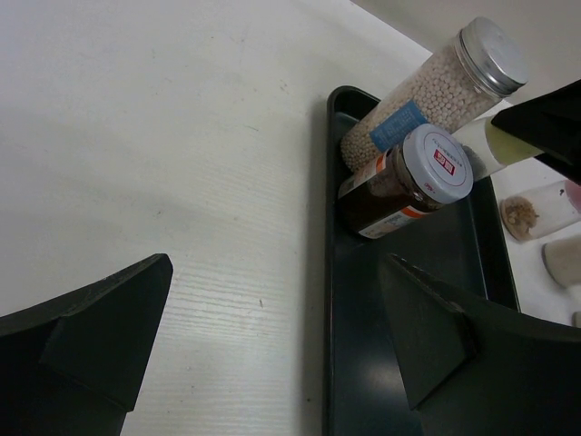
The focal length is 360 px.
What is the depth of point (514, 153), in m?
0.292
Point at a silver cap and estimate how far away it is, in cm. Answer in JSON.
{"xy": [493, 56], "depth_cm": 22.8}
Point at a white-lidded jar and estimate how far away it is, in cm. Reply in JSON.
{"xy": [478, 68], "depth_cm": 23.2}
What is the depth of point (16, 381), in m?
0.069
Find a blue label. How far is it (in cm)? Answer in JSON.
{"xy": [406, 118], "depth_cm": 28.0}
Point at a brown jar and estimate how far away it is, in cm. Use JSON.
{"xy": [420, 176], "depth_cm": 24.4}
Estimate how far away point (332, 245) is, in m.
0.271
